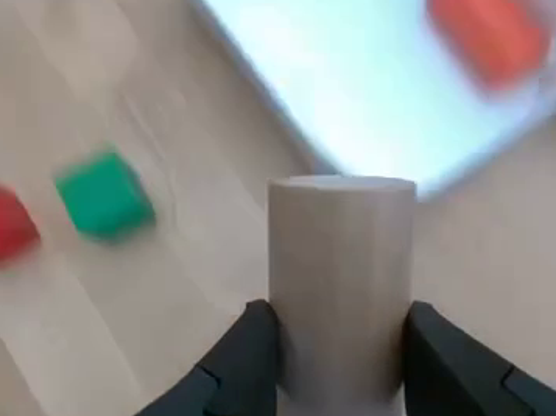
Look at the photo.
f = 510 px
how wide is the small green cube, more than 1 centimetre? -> Yep
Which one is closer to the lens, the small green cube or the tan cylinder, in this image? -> tan cylinder
